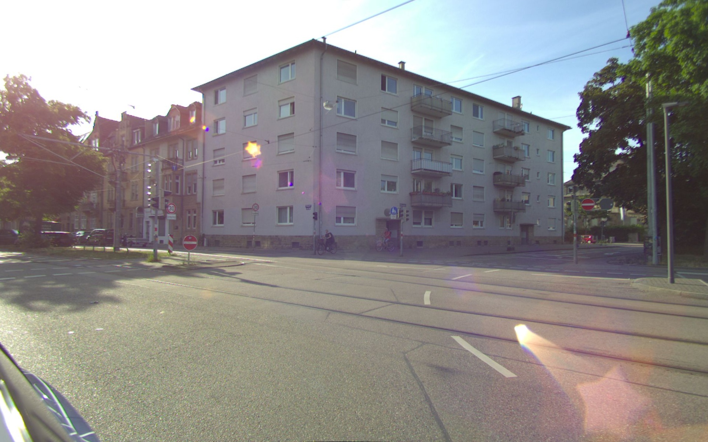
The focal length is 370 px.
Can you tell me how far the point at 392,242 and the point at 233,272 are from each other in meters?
22.3

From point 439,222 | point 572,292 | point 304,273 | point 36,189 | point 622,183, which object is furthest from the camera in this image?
point 439,222

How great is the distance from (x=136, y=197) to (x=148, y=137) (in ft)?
23.5

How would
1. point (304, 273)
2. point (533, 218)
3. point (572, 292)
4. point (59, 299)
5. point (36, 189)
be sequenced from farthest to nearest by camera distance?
point (533, 218), point (36, 189), point (304, 273), point (572, 292), point (59, 299)

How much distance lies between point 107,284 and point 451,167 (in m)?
30.6

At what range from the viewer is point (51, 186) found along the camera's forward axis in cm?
2853

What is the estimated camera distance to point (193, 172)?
3777 cm

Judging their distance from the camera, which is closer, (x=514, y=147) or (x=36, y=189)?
(x=36, y=189)

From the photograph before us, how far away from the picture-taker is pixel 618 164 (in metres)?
24.9

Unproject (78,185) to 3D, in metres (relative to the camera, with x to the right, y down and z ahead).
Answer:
(-21.12, -2.59, 28.82)

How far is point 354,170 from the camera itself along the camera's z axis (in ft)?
99.2

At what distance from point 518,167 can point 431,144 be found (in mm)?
15193

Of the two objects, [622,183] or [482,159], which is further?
[482,159]

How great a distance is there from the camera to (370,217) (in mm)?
31016

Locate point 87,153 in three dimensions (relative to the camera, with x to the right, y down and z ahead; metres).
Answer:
(-21.01, -5.15, 29.56)

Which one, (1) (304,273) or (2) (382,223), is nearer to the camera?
(1) (304,273)

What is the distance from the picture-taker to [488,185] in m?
40.2

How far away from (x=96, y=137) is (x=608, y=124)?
60.2 meters

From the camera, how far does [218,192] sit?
3532 centimetres

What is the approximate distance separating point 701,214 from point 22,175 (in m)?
49.2

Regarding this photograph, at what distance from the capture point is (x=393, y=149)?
108 feet

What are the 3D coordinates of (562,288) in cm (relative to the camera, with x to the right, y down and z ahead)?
(541, 170, 931)

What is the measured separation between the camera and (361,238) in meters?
30.4
